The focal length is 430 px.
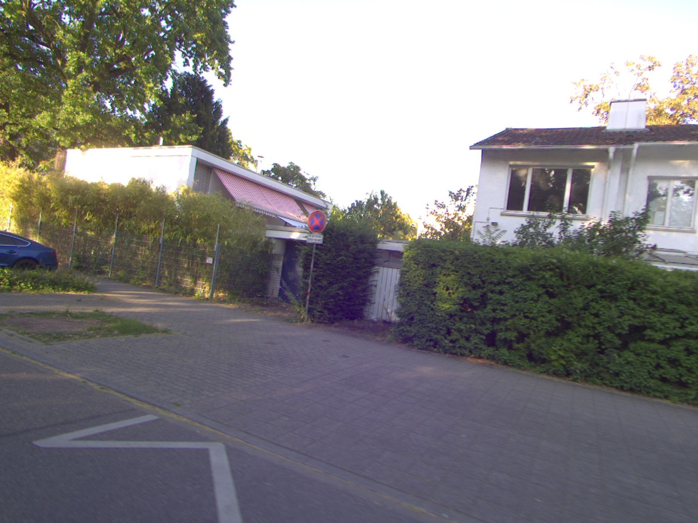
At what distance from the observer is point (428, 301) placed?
9492mm

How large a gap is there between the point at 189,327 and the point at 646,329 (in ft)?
30.1

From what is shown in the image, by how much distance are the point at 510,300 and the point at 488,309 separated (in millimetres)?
469

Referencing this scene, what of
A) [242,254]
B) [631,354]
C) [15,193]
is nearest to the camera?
[631,354]

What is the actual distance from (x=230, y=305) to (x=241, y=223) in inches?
116

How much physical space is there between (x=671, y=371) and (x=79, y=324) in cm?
1067

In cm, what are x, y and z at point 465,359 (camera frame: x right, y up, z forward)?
(246, -200, 893)

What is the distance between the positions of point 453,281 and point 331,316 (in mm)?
3788

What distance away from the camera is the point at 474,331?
9211 mm

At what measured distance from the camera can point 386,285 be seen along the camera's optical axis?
13415mm

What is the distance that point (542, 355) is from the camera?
27.7ft

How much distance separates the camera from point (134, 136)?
26.5 m

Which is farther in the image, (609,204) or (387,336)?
(609,204)

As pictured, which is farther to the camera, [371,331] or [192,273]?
[192,273]

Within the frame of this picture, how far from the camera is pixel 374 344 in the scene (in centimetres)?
956

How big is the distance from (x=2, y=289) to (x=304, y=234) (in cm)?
794

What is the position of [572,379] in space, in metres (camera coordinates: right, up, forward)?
(4.30, -2.18, 8.00)

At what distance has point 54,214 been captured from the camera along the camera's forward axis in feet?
59.5

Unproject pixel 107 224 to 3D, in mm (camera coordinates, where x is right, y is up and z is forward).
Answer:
(-9194, 1337, 17016)

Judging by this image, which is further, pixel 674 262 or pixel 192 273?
pixel 192 273

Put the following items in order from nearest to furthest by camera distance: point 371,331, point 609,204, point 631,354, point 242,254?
point 631,354 < point 371,331 < point 609,204 < point 242,254

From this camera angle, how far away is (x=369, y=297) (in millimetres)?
13647

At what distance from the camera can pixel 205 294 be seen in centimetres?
1400
